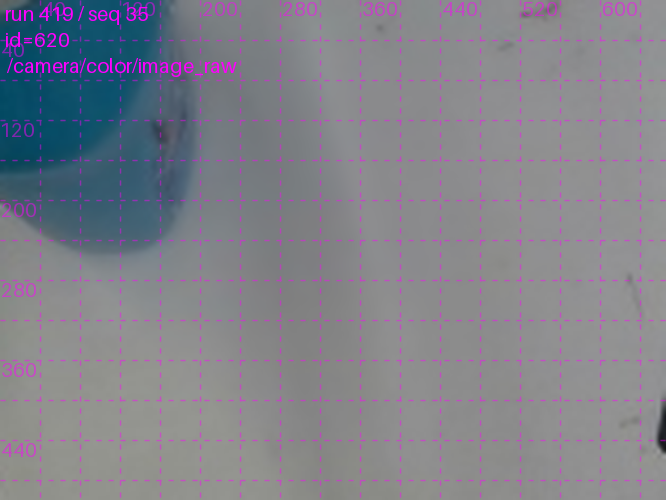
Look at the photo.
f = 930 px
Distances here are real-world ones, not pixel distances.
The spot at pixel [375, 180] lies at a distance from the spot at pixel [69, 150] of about 172 mm.
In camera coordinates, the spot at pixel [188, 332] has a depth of 297 mm.
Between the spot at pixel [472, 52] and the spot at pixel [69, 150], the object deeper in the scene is the spot at pixel [472, 52].
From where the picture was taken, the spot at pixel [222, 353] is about 298 mm away.
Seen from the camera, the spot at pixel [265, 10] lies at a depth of 309 mm.
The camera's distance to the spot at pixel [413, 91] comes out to 312 mm.
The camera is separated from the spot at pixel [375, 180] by 308 mm.
